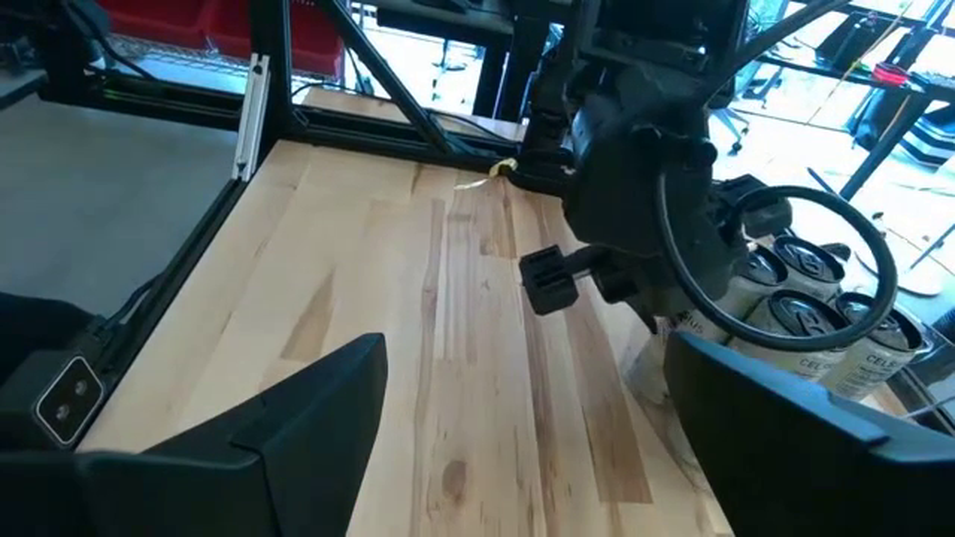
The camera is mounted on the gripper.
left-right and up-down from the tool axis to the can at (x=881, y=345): Right by 21.3 cm / down by 8.0 cm.
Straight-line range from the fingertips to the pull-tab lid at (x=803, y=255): 29.6 cm.
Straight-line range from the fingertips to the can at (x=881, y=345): 27.0 cm.
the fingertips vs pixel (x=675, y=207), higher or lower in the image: Lower.
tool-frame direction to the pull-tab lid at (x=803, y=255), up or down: Down.
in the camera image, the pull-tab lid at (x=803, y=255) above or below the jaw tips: Above.
